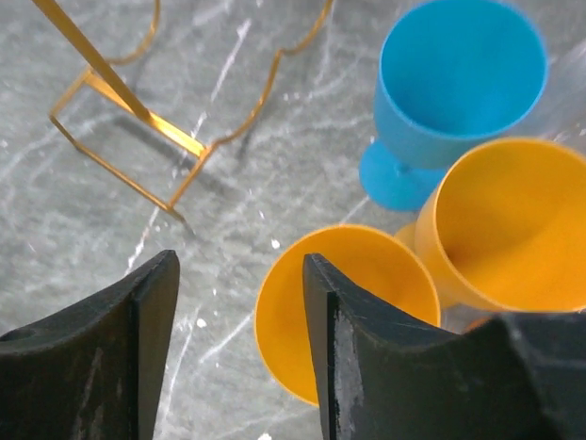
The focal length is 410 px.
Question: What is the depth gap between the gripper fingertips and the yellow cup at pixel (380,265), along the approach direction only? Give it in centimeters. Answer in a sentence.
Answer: Along the gripper's pointing direction, the yellow cup at pixel (380,265) lies ahead of the fingertips by 3.2 centimeters.

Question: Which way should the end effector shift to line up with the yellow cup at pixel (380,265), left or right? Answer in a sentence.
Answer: To reach the yellow cup at pixel (380,265), the hand has to go right.

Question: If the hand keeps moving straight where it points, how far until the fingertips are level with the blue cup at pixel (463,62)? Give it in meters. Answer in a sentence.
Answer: Ignoring sideways offset, the blue cup at pixel (463,62) is ahead of the fingertips along the gripper's axis by 0.153 meters.

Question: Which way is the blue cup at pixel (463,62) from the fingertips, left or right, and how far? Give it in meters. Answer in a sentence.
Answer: Laterally, the blue cup at pixel (463,62) lies away from the gripper tips by 0.135 meters to the right.

